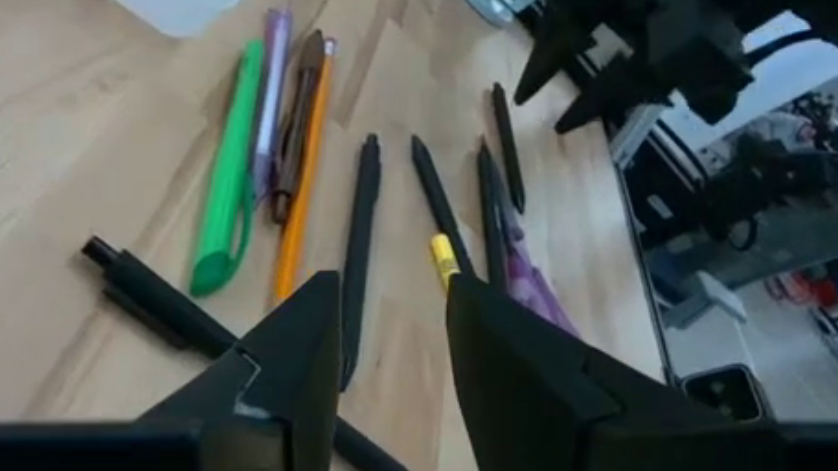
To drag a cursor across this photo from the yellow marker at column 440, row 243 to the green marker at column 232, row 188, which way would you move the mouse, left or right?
left
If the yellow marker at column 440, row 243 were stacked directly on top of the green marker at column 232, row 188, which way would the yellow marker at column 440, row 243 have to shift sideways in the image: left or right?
left
